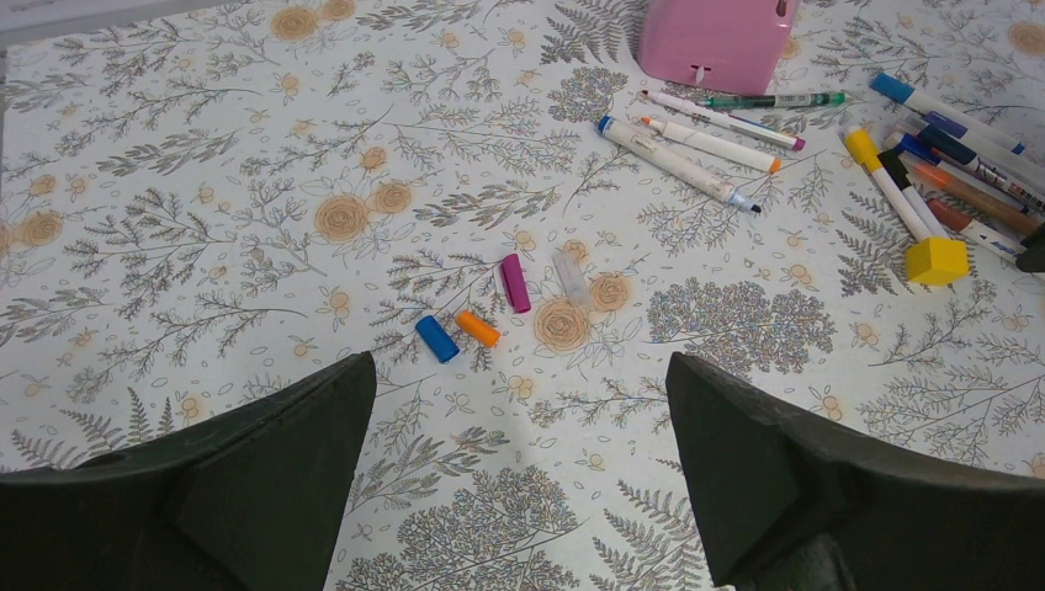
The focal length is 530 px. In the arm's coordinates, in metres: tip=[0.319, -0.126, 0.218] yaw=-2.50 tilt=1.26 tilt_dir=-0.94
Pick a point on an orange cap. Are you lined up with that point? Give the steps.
Orange cap: pixel (470, 323)
Spot straight below the gripper: (516, 450)
Offset right in the image ~ -0.031 m
Offset up in the image ~ 0.082 m
Image right, in the arm's axes = (cos(yaw), sin(yaw)) = (cos(-2.50), sin(-2.50)) = (-0.801, -0.598)
Image up, in the arm's axes = (-sin(yaw), cos(yaw)) = (0.598, -0.801)
Move = offset right * image right + offset up * image up = -0.031 * (-0.801, -0.598) + 0.082 * (0.598, -0.801) = (0.074, -0.047) m
Goal = tip + move = (0.319, -0.126) + (0.074, -0.047) = (0.393, -0.173) m
Distance to move = sqrt(0.074**2 + (-0.047)**2) = 0.088 m
Lined up (within 0.02 m)? 0.088 >= 0.02, so no
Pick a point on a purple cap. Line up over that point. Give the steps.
Purple cap: pixel (516, 292)
Spot straight below the gripper: (516, 450)
Offset right in the image ~ 0.001 m
Offset up in the image ~ 0.104 m
Image right, in the arm's axes = (cos(yaw), sin(yaw)) = (cos(-2.50), sin(-2.50)) = (-0.801, -0.598)
Image up, in the arm's axes = (-sin(yaw), cos(yaw)) = (0.598, -0.801)
Move = offset right * image right + offset up * image up = 0.001 * (-0.801, -0.598) + 0.104 * (0.598, -0.801) = (0.061, -0.084) m
Goal = tip + move = (0.319, -0.126) + (0.061, -0.084) = (0.380, -0.210) m
Distance to move = sqrt(0.061**2 + (-0.084)**2) = 0.104 m
Already lined up (within 0.02 m)? 0.104 >= 0.02, so no
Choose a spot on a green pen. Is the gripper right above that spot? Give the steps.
Green pen: pixel (731, 101)
Spot straight below the gripper: (516, 450)
Offset right in the image ~ 0.175 m
Offset up in the image ~ 0.273 m
Image right, in the arm's axes = (cos(yaw), sin(yaw)) = (cos(-2.50), sin(-2.50)) = (-0.801, -0.598)
Image up, in the arm's axes = (-sin(yaw), cos(yaw)) = (0.598, -0.801)
Move = offset right * image right + offset up * image up = 0.175 * (-0.801, -0.598) + 0.273 * (0.598, -0.801) = (0.023, -0.323) m
Goal = tip + move = (0.319, -0.126) + (0.023, -0.323) = (0.342, -0.449) m
Distance to move = sqrt(0.023**2 + (-0.323)**2) = 0.324 m
Lined up (within 0.02 m)? 0.324 >= 0.02, so no
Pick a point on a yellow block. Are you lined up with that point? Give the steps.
Yellow block: pixel (938, 257)
Spot straight below the gripper: (516, 450)
Offset right in the image ~ 0.293 m
Offset up in the image ~ 0.125 m
Image right, in the arm's axes = (cos(yaw), sin(yaw)) = (cos(-2.50), sin(-2.50)) = (-0.801, -0.598)
Image up, in the arm's axes = (-sin(yaw), cos(yaw)) = (0.598, -0.801)
Move = offset right * image right + offset up * image up = 0.293 * (-0.801, -0.598) + 0.125 * (0.598, -0.801) = (-0.160, -0.275) m
Goal = tip + move = (0.319, -0.126) + (-0.160, -0.275) = (0.159, -0.401) m
Distance to move = sqrt((-0.160)**2 + (-0.275)**2) = 0.318 m
Lined up (within 0.02 m)? 0.318 >= 0.02, so no
